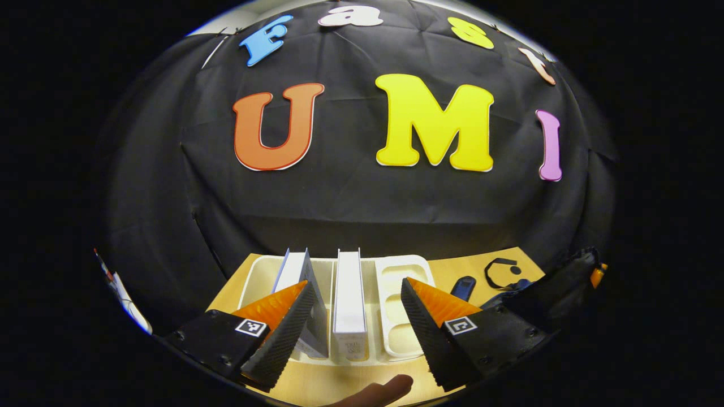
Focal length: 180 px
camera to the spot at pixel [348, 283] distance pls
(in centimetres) 19.7 centimetres
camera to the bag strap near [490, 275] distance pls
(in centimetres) 44.2 centimetres
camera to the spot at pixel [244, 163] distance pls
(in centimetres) 43.9 centimetres
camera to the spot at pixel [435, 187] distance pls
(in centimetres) 45.3 centimetres
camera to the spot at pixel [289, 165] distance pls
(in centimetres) 45.0 centimetres
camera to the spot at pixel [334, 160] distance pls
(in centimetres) 44.6 centimetres
